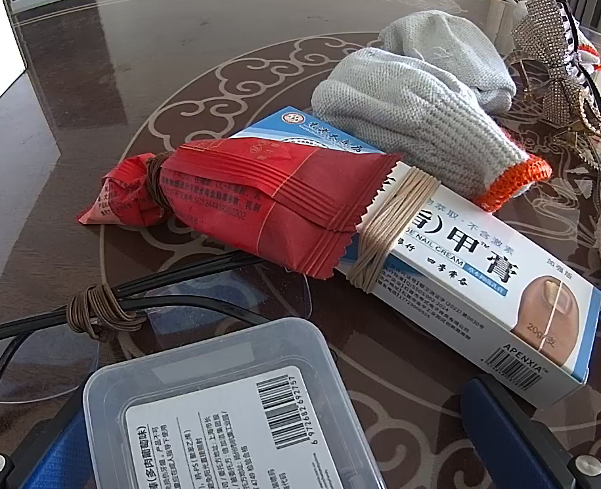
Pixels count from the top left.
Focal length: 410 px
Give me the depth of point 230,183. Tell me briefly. Maybe 0.095 m.
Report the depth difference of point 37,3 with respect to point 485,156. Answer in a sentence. I'd say 1.946 m.
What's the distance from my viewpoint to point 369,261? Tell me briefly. 0.110 m from the camera.
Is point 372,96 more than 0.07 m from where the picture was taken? Yes.
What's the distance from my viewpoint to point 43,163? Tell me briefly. Maybe 0.167 m.
